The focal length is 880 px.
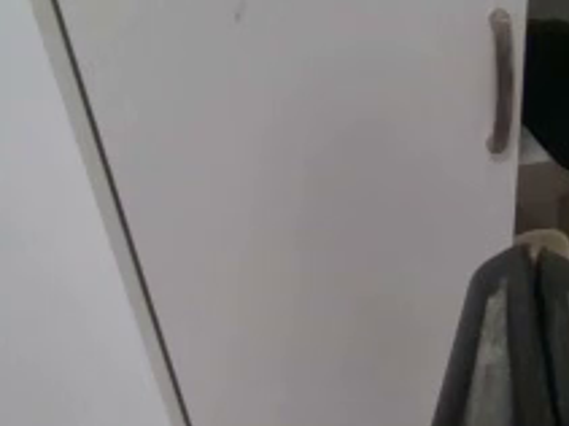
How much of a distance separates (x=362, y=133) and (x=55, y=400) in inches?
22.96

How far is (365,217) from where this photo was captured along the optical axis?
540 mm

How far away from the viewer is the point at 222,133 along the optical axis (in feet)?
1.613

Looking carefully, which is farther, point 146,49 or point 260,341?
point 260,341

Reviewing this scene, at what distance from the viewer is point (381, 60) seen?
0.483 meters

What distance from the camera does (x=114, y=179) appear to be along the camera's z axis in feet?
1.630

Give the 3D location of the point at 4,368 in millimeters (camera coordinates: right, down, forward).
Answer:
(-270, 155, 926)

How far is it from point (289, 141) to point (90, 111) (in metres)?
0.102

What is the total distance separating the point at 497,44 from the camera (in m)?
0.482

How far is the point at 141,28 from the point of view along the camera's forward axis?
0.453 metres

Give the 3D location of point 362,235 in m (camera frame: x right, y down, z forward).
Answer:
(0.049, 0.014, 0.548)

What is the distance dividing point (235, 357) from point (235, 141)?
0.524 ft

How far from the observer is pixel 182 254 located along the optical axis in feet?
1.748

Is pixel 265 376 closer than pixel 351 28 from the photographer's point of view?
No

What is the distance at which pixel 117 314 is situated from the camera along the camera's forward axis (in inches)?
35.48

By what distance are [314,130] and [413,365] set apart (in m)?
0.211

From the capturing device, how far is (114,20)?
0.450 metres

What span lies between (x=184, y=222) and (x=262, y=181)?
0.050 m

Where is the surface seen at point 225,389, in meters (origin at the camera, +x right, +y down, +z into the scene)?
(-0.039, 0.118, 0.601)

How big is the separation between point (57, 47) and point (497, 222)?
274 mm
